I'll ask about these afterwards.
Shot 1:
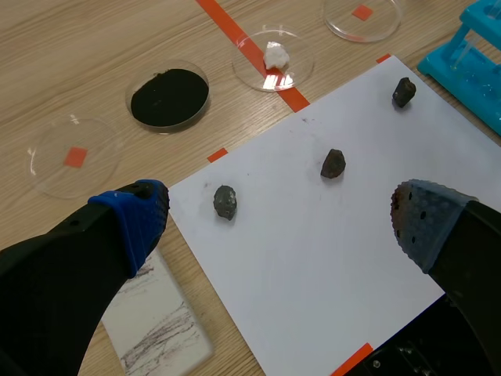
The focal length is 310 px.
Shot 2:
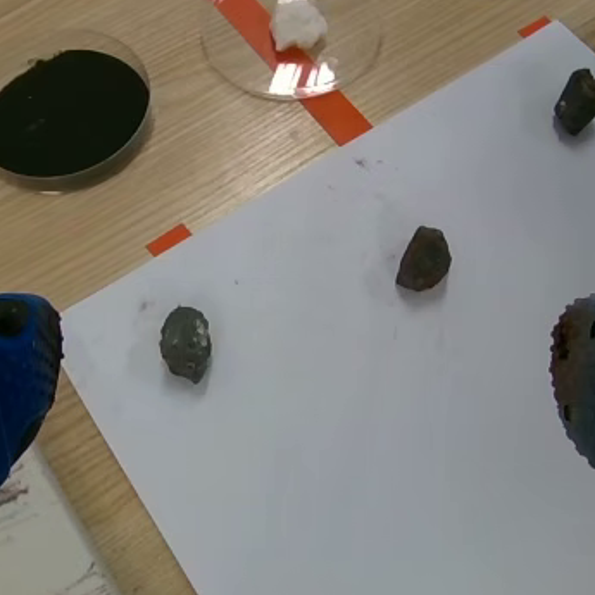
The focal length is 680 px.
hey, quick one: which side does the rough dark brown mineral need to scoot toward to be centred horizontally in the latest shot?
left

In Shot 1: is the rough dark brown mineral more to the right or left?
right

